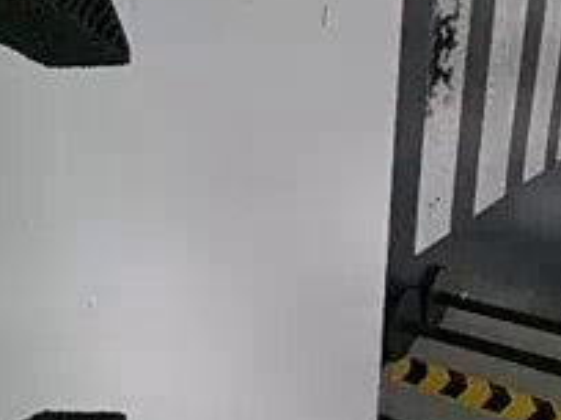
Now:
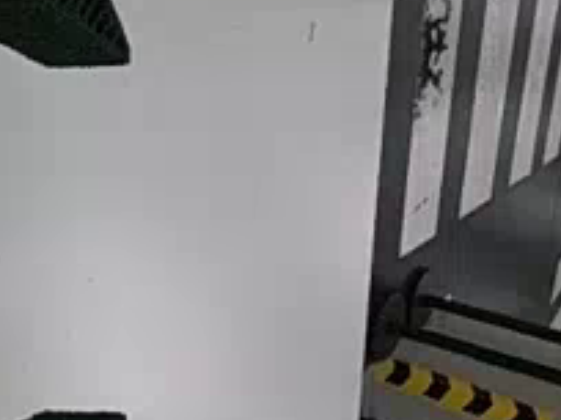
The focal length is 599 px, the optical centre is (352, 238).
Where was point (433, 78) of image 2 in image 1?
[443, 75]
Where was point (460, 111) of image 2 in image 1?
[471, 108]
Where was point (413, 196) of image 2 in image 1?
[427, 194]
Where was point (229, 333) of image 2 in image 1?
[247, 315]
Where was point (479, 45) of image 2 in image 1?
[489, 42]
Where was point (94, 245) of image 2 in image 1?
[113, 222]
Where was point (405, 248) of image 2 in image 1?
[420, 247]
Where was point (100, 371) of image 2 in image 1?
[121, 349]
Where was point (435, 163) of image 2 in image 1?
[448, 161]
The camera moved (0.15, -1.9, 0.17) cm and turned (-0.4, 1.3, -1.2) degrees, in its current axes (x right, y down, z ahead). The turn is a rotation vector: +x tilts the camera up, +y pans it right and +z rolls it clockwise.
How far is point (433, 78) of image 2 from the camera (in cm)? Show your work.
Match in image 1: (443, 75)
Lens distortion: small
With the camera's turn undone = (443, 75) rotated by (0.4, -1.3, 1.2) degrees = (433, 73)
Shift in y = 73 - 78 = -5 px, too small to triangulate
Estimated depth ≈ 258.3 cm
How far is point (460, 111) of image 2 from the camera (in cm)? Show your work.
Match in image 1: (471, 108)
Lens distortion: small
With the camera's turn undone = (471, 108) rotated by (0.4, -1.3, 1.2) degrees = (460, 107)
Shift in y = 107 - 111 = -4 px, too small to triangulate
Estimated depth ≈ 295.2 cm
